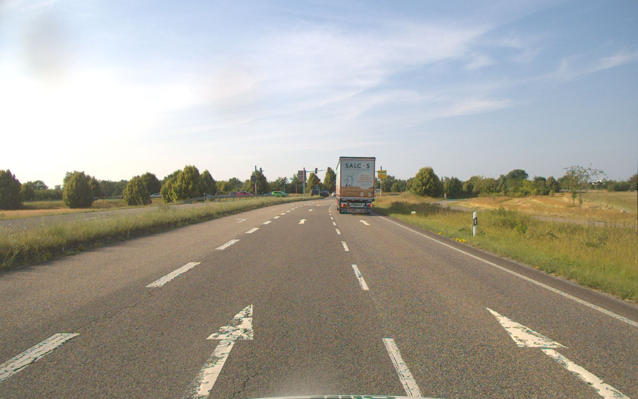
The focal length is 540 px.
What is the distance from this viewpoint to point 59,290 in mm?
8246

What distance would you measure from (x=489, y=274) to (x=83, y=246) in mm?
10113

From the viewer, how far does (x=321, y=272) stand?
1035cm

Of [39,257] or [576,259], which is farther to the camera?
[576,259]

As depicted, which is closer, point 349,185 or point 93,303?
point 93,303

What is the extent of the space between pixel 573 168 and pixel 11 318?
44.4 m

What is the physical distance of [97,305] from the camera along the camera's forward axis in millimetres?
7182

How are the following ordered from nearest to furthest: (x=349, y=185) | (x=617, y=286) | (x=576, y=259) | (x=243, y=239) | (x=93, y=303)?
1. (x=93, y=303)
2. (x=617, y=286)
3. (x=576, y=259)
4. (x=243, y=239)
5. (x=349, y=185)

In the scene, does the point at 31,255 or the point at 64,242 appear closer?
the point at 31,255

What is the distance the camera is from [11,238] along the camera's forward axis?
12.5 metres

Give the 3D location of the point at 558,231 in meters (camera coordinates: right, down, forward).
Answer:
(8.57, 1.24, 19.68)

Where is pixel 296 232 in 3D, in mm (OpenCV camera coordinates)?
(-1044, 1322, 20303)

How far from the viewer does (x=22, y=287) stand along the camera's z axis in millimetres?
8510

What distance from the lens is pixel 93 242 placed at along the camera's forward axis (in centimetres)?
1487

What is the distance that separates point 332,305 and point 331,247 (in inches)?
303

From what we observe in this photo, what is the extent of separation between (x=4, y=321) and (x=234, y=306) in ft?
8.87

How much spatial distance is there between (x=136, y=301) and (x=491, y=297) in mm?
5106

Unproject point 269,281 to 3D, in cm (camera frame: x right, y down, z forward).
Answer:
(-94, 140, 925)

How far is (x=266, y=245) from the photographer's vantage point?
15516 millimetres

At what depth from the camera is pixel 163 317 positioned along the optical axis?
656 centimetres

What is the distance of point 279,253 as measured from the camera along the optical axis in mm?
13635

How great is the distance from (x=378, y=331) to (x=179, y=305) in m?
2.87

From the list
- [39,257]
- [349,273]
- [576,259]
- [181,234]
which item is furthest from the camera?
[181,234]
